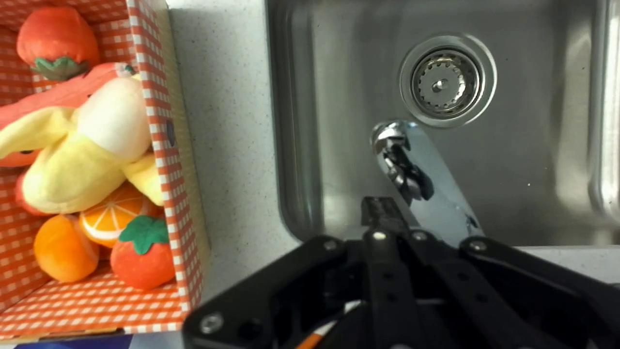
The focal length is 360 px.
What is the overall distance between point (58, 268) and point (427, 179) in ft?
0.952

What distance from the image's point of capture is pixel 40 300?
0.285 m

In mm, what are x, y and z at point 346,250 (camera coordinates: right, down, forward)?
(12, 26, 124)

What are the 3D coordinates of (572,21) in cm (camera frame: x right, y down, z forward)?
(30.1, -17.7, 41.0)

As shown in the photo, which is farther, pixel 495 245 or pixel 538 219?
pixel 538 219

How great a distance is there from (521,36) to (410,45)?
0.128 meters

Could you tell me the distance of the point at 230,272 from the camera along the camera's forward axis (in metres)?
0.334

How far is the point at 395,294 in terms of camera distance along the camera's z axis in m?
0.090

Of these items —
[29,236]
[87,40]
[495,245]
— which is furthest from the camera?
[29,236]

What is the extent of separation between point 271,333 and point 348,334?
0.019 m

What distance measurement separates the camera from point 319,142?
1.485ft

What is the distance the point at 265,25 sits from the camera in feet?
0.991

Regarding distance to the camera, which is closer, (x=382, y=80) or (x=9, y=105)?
(x=9, y=105)

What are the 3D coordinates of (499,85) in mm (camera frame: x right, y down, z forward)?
(231, -110, 437)

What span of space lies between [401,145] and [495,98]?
33.7 centimetres

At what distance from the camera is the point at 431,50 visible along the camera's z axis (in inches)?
17.29

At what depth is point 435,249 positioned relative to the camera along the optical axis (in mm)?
119

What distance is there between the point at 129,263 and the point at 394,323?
230 mm

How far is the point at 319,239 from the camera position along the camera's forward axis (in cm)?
12.2

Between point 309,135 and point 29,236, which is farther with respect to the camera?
point 309,135

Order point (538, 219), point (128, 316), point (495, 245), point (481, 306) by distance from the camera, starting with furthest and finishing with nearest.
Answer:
1. point (538, 219)
2. point (128, 316)
3. point (495, 245)
4. point (481, 306)

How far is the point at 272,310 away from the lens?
0.094 metres

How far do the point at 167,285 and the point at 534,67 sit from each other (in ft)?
1.515
